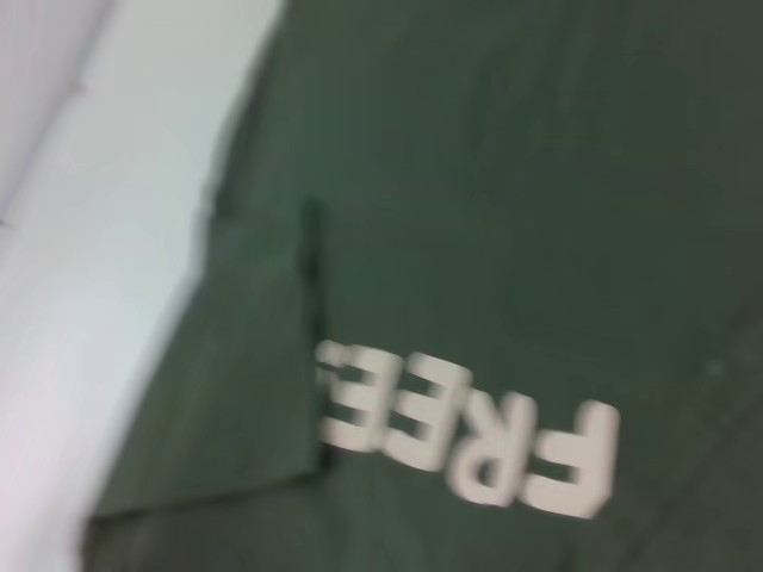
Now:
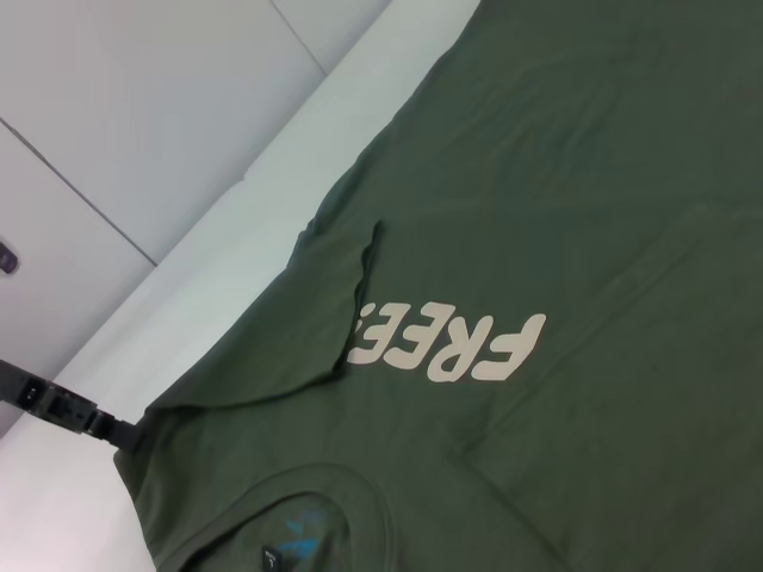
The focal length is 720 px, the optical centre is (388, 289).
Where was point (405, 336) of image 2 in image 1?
[407, 412]
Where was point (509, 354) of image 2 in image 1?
[577, 471]
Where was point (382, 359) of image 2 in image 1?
[383, 448]
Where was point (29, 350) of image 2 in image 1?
out of view
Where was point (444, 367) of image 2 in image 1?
[481, 478]
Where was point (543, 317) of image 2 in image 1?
[612, 411]
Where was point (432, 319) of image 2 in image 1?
[440, 388]
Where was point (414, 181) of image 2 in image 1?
[341, 132]
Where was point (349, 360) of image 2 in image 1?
[330, 440]
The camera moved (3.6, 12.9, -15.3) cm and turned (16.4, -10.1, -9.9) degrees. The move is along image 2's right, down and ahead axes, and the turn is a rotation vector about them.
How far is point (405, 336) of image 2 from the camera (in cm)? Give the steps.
In image 1: (407, 412)
Lens distortion: small
Without the rotation = (407, 412) rotated by (-16.4, 10.1, 9.9) degrees = (501, 659)
Parallax in y = 659 - 336 = 323 px
Pixels from centre = 659 - 289 = 370 px
Depth = (focal length * move down - pixels from centre * move ahead) / parallax = (720 * 12.9 - 370 * (-15.3)) / 323 = (9288 - (-5661)) / 323 = 14949 / 323 = 46.3 cm
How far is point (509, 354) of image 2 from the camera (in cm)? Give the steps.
In image 1: (577, 471)
Lens distortion: small
Without the rotation = (577, 471) rotated by (-16.4, 10.1, 9.9) degrees = (696, 787)
Parallax in y = 787 - 354 = 433 px
Pixels from centre = 787 - 289 = 498 px
Depth = (focal length * move down - pixels from centre * move ahead) / parallax = (720 * 12.9 - 498 * (-15.3)) / 433 = (9288 - (-7619.4)) / 433 = 16907.4 / 433 = 39.0 cm
